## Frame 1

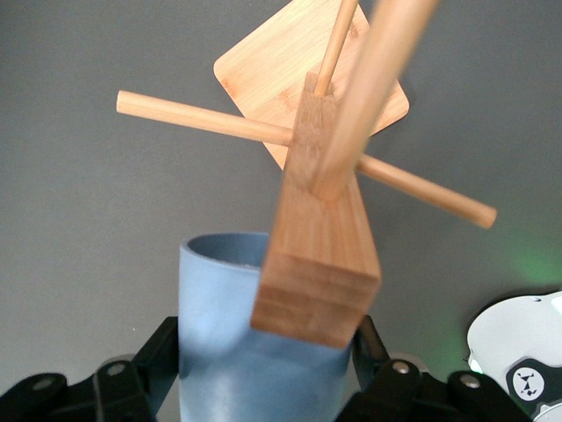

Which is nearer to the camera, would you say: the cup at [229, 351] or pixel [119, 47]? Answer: The cup at [229, 351].
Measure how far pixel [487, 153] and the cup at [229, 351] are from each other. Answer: 398 mm.
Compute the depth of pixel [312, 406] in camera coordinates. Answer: 121 mm.
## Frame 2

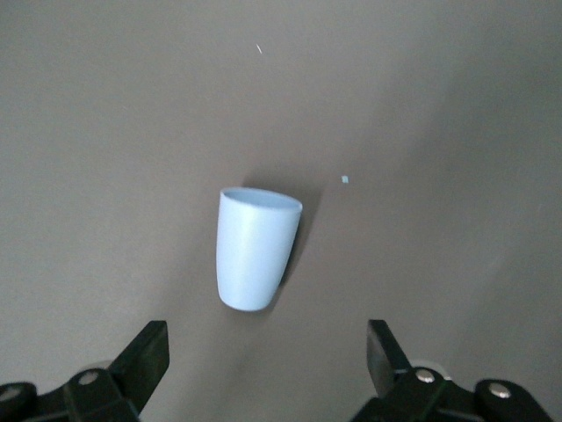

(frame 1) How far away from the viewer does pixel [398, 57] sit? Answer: 69 mm.
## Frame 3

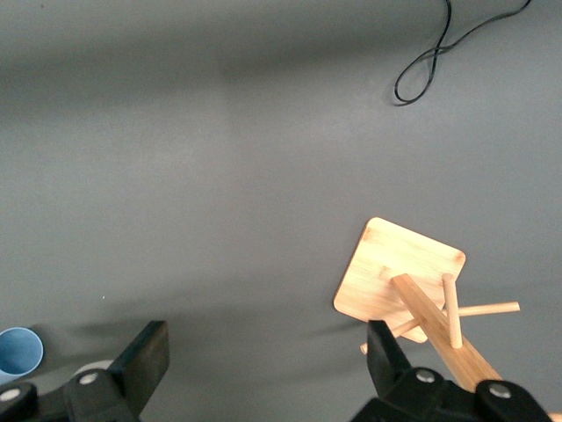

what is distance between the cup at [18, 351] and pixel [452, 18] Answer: 869 mm.
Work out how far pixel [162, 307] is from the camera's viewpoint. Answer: 567 mm.
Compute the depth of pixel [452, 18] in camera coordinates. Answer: 485 mm.
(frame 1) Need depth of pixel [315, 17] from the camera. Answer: 336 mm.
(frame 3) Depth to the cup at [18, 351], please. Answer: 572 mm.
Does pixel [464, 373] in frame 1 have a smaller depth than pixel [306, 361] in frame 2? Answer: Yes.
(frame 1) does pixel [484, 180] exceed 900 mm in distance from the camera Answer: No.
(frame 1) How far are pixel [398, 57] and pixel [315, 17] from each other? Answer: 312 mm.
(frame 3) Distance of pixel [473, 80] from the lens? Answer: 494 mm.
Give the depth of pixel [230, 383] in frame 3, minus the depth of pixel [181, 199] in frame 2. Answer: 221 mm.
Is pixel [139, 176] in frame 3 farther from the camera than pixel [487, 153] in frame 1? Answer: Yes.
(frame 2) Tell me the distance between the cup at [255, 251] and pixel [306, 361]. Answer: 170 mm.
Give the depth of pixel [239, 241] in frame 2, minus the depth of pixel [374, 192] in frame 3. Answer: -228 mm.
